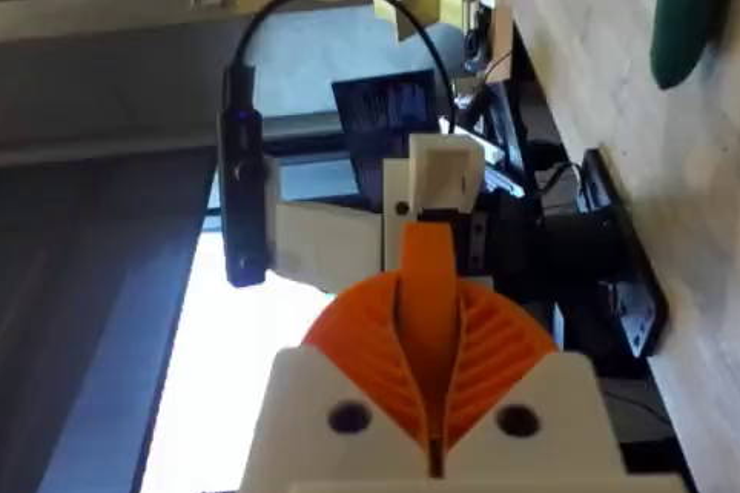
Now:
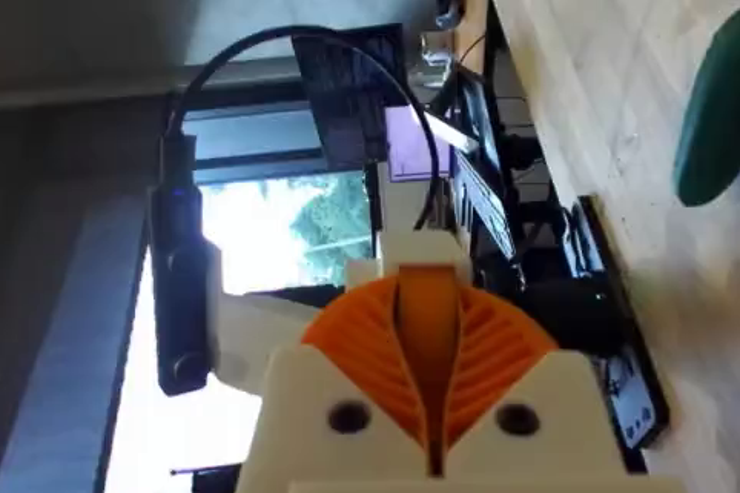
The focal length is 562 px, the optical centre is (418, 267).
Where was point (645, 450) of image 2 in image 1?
[651, 358]
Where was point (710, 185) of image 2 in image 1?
[682, 62]
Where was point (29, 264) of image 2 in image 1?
[78, 299]
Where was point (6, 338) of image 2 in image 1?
[52, 368]
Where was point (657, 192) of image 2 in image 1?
[649, 113]
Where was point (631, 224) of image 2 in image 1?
[631, 154]
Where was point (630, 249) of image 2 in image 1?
[631, 177]
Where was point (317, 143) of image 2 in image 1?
[354, 188]
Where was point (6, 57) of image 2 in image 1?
[72, 111]
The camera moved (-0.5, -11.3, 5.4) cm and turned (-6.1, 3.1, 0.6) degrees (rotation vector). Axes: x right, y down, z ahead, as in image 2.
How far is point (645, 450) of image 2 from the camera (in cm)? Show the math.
Same point in image 1: (651, 358)
Lens distortion: small
Without the rotation = (651, 358) rotated by (6.1, -3.1, -0.6) degrees = (614, 294)
Shift in y = 294 − 450 = -156 px
Pixels from centre = 294 − 267 = 27 px
Depth = (focal length × move down − pixels from centre × move ahead) ÷ shift = (562 × (-11.3) − 27 × 5.4) ÷ (-156) = (-6350.6 − 145.8) ÷ (-156) = -6496.4 ÷ (-156) = 41.6 cm
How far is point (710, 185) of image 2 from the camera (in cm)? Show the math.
Same point in image 1: (682, 62)
Lens distortion: small
Without the rotation = (682, 62) rotated by (6.1, -3.1, -0.6) degrees = (654, -6)
Shift in y = -6 − 185 = -191 px
Pixels from centre = -6 − 267 = -273 px
Depth = (focal length × move down − pixels from centre × move ahead) ÷ shift = (562 × (-11.3) − (-273) × 5.4) ÷ (-191) = (-6350.6 − (-1474.2)) ÷ (-191) = -4876.4 ÷ (-191) = 25.5 cm
